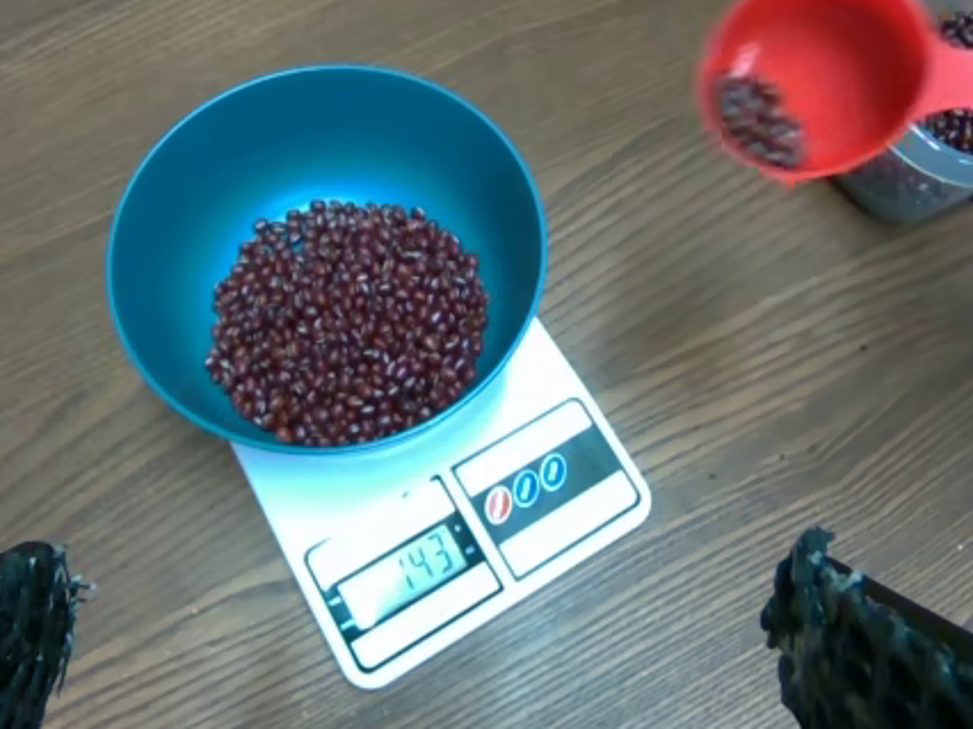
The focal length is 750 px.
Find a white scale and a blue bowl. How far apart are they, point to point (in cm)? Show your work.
White scale: at (432, 529), depth ≈ 32.1 cm
Blue bowl: at (330, 131), depth ≈ 33.9 cm
Offset across the image ≈ 18.3 cm
Depth offset = 33.9 − 32.1 = 1.8 cm
Total distance = √(offset across the image² + depth offset²) = √(18.3² + 1.8²) = 18.4 cm
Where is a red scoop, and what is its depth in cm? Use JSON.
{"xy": [827, 33], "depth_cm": 22.1}
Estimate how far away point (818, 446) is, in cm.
35.3
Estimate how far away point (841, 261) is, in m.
0.40
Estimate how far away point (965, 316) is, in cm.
38.1
